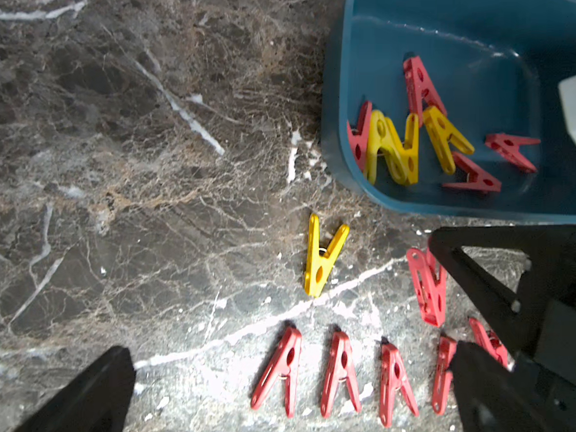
Say the gripper slides left. Does it end up farther from the yellow clothespin at pixel x=317, y=262? Return a boolean.
True
Quick check: is the red clothespin at pixel x=285, y=362 more than 11 inches away from the fingertips on the gripper, as the crow flies? Return a boolean.
False
On the screen, which way vertically is the yellow clothespin at pixel x=317, y=262 from the red clothespin at pixel x=285, y=362? Up or down?
up
